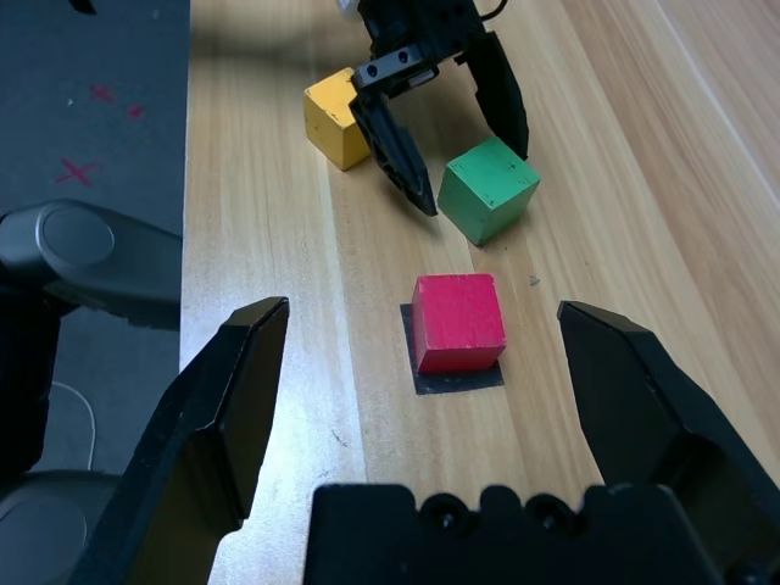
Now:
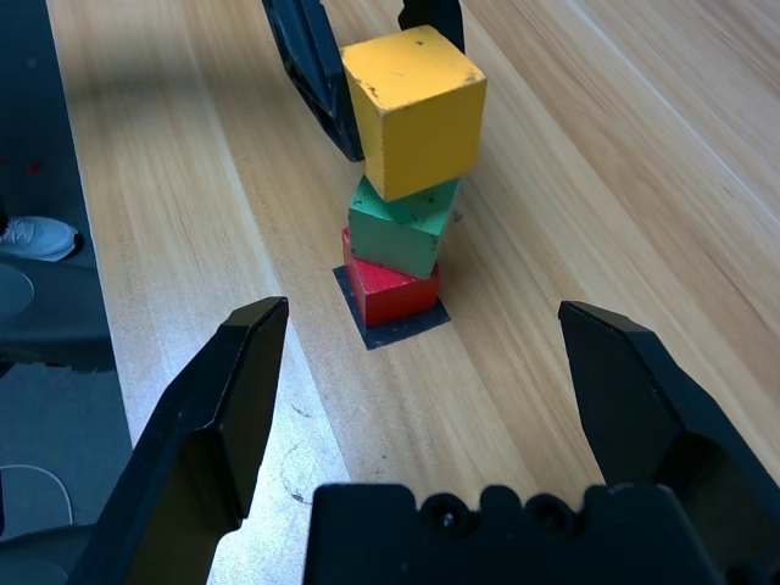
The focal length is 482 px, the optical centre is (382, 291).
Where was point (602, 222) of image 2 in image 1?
[681, 321]
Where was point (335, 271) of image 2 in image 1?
[402, 307]
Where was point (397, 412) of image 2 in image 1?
[431, 464]
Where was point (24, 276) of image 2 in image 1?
[109, 228]
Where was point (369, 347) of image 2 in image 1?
[419, 392]
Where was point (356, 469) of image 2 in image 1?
hidden
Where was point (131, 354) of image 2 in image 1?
[195, 341]
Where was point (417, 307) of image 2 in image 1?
[474, 365]
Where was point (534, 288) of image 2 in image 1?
hidden
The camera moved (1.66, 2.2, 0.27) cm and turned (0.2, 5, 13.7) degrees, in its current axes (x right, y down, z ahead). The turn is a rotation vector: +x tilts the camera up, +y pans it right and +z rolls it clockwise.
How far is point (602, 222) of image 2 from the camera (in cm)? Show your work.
Match in image 1: (681, 321)
Lens distortion: small
Without the rotation = (681, 321) rotated by (-0.2, -5, -13.7) degrees = (625, 258)
Disparity in y = 258 - 222 = 36 px
Pixels from centre = 258 - 291 = -33 px
Depth = (focal length * move down - pixels from centre * move ahead) / disparity = (482 * 2.2 - (-33) * 0.27) / 36 = (1060.4 - (-8.91)) / 36 = 1069.31 / 36 = 29.7 cm
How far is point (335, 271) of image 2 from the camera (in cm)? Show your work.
Match in image 1: (402, 307)
Lens distortion: small
Without the rotation = (402, 307) rotated by (-0.2, -5, -13.7) degrees = (364, 308)
Disparity in y = 308 - 271 = 37 px
Pixels from centre = 308 - 291 = 17 px
Depth = (focal length * move down - pixels from centre * move ahead) / disparity = (482 * 2.2 - 17 * 0.27) / 37 = (1060.4 - 4.59) / 37 = 1055.81 / 37 = 28.5 cm
